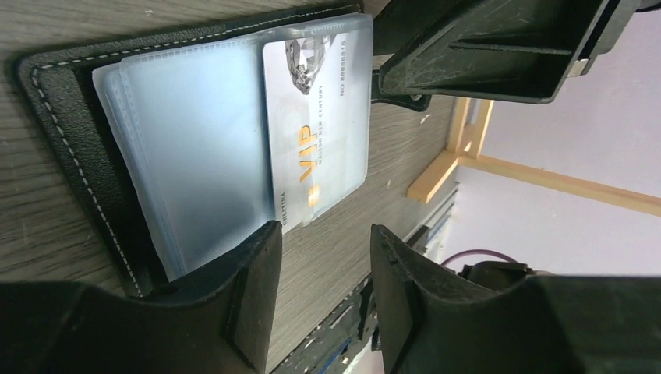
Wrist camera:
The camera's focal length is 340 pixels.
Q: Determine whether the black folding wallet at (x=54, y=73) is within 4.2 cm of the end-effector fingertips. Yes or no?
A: no
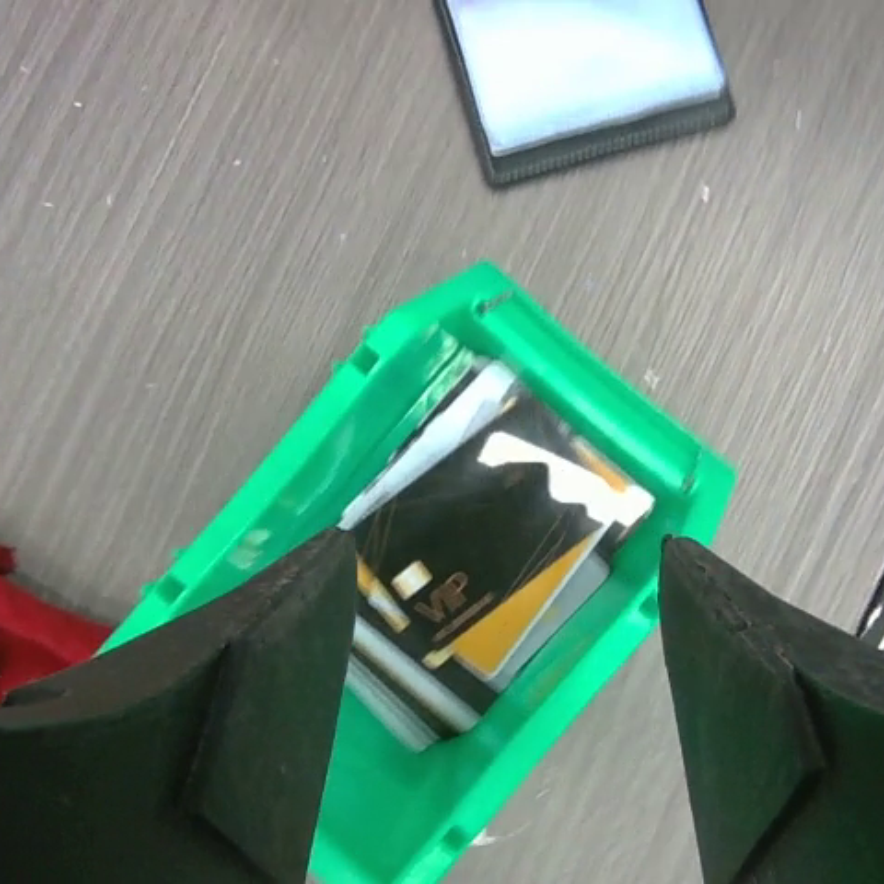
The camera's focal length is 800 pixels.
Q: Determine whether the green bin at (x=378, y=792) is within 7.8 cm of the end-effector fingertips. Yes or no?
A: no
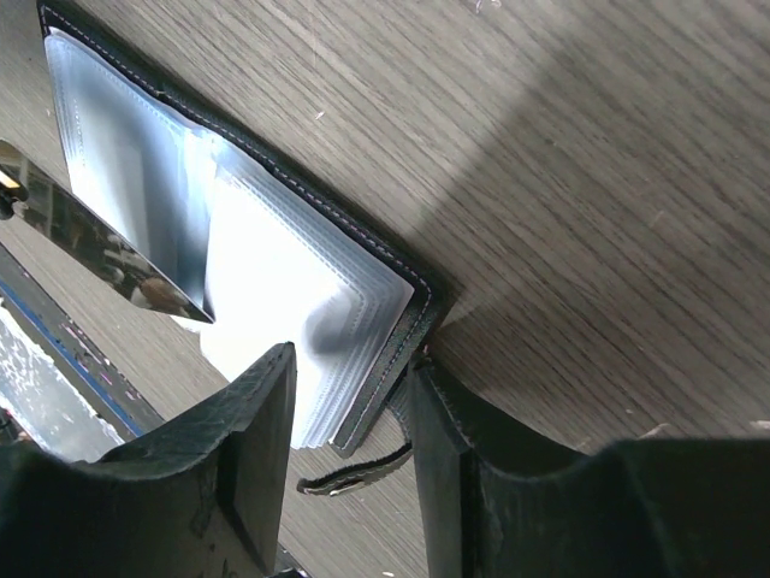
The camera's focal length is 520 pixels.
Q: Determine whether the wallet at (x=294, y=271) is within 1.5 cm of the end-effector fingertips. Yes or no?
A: no
